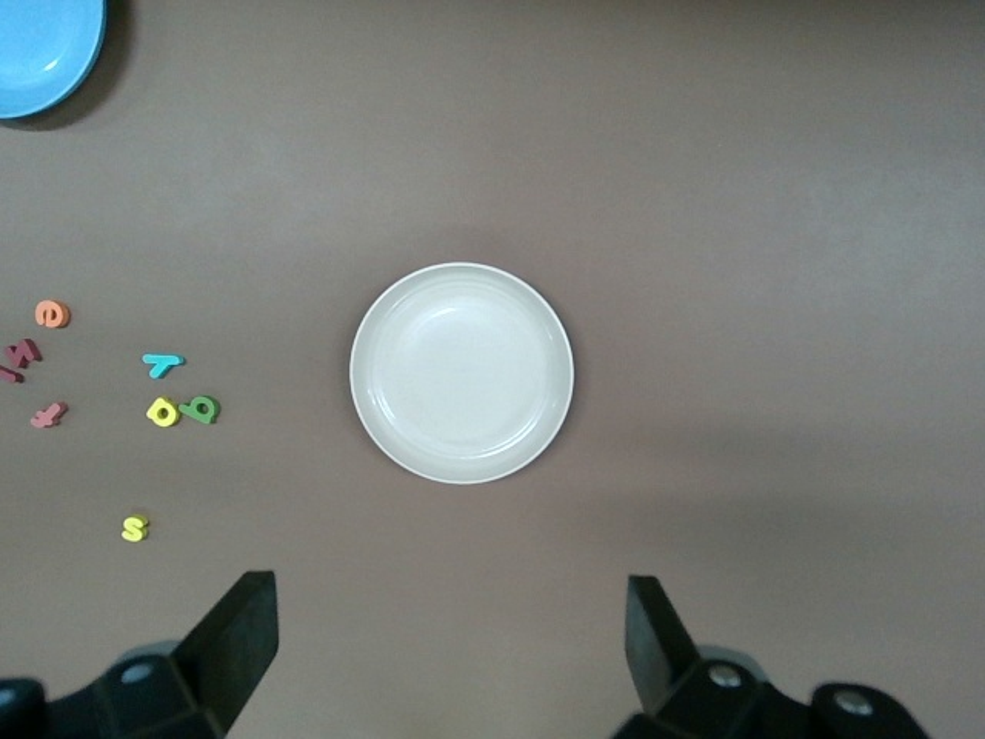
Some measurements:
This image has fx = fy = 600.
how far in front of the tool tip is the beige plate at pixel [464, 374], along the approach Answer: ~38.8 cm
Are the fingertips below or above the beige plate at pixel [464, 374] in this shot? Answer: below
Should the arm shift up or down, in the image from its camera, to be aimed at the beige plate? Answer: up
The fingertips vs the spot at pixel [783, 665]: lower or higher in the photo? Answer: higher
